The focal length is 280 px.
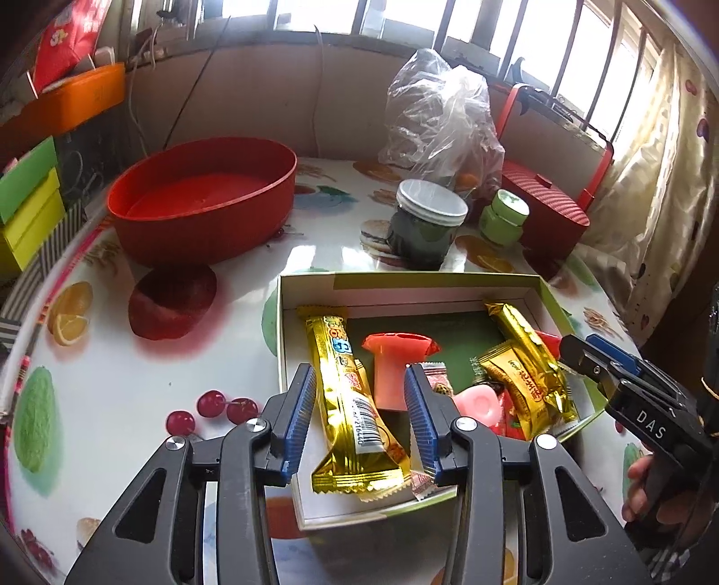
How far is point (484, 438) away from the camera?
6.9cm

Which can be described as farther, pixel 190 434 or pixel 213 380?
pixel 213 380

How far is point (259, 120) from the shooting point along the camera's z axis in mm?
364

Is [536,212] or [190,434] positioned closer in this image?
[190,434]

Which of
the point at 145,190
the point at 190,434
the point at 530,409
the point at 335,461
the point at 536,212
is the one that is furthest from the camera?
the point at 536,212

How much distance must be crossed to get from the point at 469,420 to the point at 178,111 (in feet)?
1.789

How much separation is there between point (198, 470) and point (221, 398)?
3.71 inches

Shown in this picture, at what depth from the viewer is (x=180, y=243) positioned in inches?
7.21

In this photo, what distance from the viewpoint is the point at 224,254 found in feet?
0.705

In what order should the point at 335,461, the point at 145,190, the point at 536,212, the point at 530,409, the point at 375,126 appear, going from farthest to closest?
the point at 375,126
the point at 536,212
the point at 145,190
the point at 530,409
the point at 335,461

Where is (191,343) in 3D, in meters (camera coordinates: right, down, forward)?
(-0.116, 0.028, 0.166)

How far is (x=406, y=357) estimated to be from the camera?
14.7 centimetres

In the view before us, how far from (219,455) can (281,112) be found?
1.541ft

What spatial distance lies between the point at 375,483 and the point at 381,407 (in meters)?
0.052

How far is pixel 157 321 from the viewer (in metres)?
0.170

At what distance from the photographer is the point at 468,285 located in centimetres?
21.8

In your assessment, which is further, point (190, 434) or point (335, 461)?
point (190, 434)

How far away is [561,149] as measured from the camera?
16.89 inches

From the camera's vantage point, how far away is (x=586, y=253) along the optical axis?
0.507 m

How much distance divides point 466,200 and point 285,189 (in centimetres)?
22.2

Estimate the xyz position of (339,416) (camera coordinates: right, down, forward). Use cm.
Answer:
(-0.8, 4.9, 11.2)

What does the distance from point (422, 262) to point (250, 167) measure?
254 mm

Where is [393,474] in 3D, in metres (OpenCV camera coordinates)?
(0.015, 0.071, 0.098)
